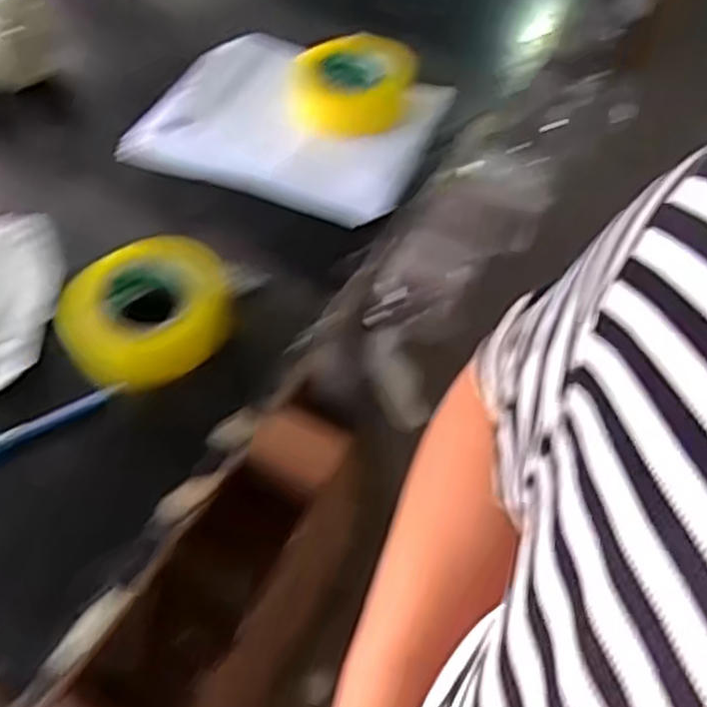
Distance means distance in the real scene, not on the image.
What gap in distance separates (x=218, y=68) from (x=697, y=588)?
83.9 centimetres

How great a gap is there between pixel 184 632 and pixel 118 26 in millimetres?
1088

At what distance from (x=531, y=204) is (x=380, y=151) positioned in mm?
851

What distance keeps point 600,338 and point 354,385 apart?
0.869 metres

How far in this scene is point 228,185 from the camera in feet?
2.571

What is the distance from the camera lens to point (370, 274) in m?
0.677

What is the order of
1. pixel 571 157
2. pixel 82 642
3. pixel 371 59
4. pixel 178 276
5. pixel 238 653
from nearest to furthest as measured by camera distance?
1. pixel 82 642
2. pixel 178 276
3. pixel 371 59
4. pixel 238 653
5. pixel 571 157

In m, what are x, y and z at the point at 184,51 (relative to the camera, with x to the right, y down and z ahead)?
(-0.334, -0.598, 1.393)

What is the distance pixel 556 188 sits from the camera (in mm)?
1535

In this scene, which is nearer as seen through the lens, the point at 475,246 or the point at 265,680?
the point at 265,680

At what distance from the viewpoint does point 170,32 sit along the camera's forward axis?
1.370 meters

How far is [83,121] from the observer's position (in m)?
0.897

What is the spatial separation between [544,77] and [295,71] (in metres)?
1.053

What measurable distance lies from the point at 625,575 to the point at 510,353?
0.185 metres

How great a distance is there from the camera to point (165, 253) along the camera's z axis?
25.57 inches

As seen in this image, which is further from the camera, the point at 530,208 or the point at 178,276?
the point at 530,208

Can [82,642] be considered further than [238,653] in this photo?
No

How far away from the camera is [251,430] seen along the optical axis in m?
0.601

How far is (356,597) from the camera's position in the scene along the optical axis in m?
1.174

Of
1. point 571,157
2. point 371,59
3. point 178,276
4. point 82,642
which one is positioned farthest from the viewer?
point 571,157

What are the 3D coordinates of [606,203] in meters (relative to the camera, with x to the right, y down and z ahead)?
(0.548, -0.330, 1.581)

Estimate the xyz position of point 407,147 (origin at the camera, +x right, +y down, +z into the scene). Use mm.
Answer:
(62, -238, 827)

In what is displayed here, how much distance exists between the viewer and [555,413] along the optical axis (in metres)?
0.265
